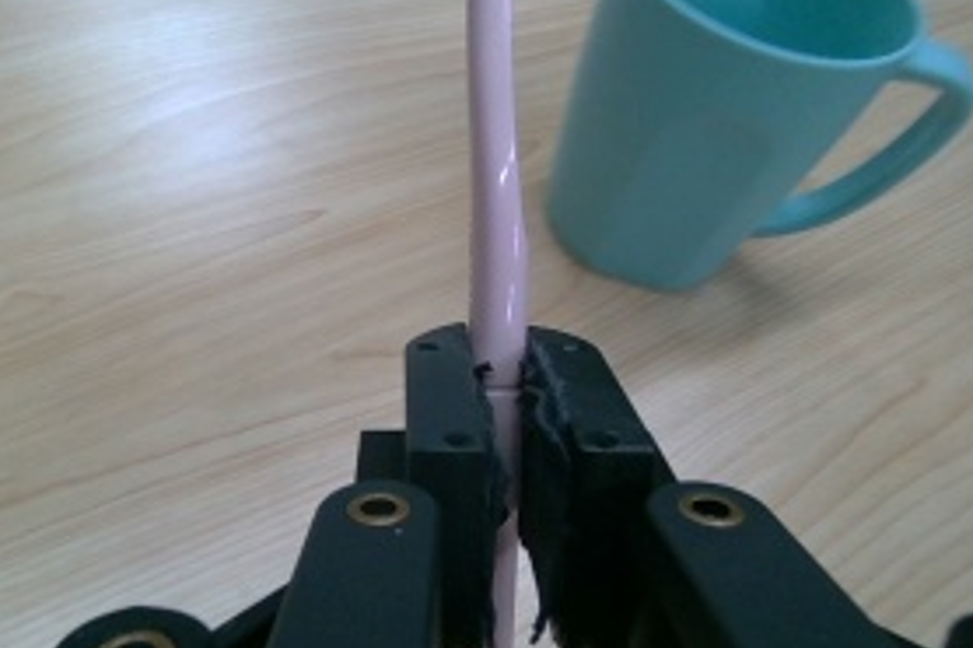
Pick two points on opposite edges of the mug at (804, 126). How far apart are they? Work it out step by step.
Physical span ≈ 11.7 cm
Endpoints: (565, 126), (964, 126)
Span in pixels = 964 − 565 = 399 px
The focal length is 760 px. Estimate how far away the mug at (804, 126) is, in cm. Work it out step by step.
Distance = focal length × physical span / span in pixels = 760 × 11.7 / 399 = 22.3 cm
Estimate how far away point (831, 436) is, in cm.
25.4
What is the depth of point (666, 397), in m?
0.251
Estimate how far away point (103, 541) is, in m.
0.195
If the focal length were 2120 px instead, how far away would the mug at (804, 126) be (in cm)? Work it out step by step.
Distance = focal length × physical span / span in pixels = 2120 × 11.7 / 399 = 62.2 cm
